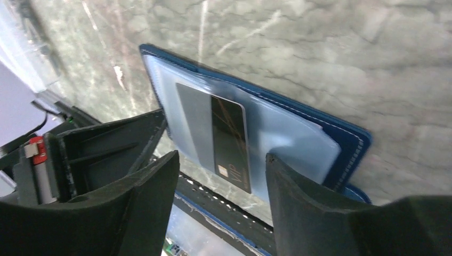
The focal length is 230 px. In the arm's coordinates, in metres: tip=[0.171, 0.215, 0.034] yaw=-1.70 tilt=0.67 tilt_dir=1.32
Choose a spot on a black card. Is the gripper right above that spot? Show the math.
Black card: pixel (228, 110)
Spot straight below the gripper: (235, 141)
Offset right in the image ≈ -0.006 m
Offset up in the image ≈ 0.025 m
Image right, in the arm's axes = (cos(yaw), sin(yaw)) = (cos(-1.70), sin(-1.70)) = (-0.129, -0.992)
Image up, in the arm's axes = (-sin(yaw), cos(yaw)) = (0.992, -0.129)
Move = offset right × image right + offset up × image up = -0.006 × (-0.129, -0.992) + 0.025 × (0.992, -0.129) = (0.026, 0.003) m
New position = tip + move = (0.171, 0.215) + (0.026, 0.003) = (0.197, 0.218) m
Distance to move = √(0.026² + 0.003²) = 0.026 m
Lined up (within 0.02 m)? 0.026 ≥ 0.02, so no
